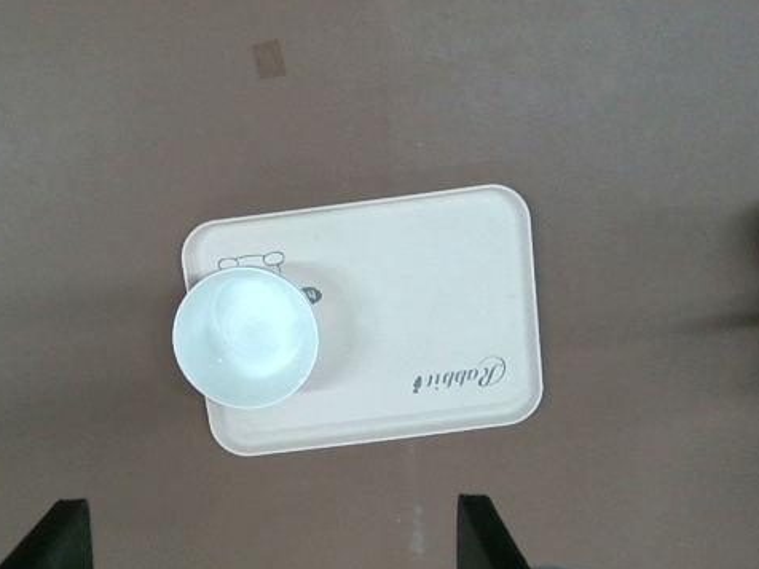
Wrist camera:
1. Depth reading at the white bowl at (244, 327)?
54.1 centimetres
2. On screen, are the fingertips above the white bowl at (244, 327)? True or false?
false
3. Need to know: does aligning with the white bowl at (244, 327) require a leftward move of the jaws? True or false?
true
